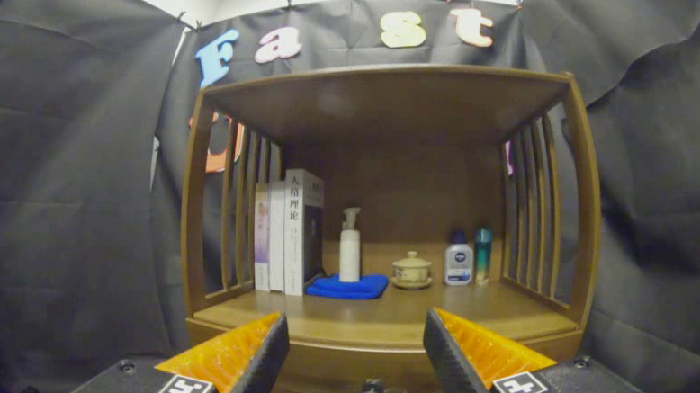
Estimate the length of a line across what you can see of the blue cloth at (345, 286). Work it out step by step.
Physical size ~ 14.7 cm
Edges: (309, 286), (385, 286)
Apparent size = 385 - 309 = 76 px
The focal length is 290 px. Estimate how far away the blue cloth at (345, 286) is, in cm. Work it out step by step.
Depth = focal length * physical size / apparent size = 290 * 14.7 / 76 = 56.1 cm
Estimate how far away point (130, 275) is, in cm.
83.7
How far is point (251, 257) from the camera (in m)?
0.54
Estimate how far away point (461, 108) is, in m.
0.44
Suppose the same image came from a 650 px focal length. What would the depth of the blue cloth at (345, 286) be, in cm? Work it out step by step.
Depth = focal length * physical size / apparent size = 650 * 14.7 / 76 = 125.7 cm
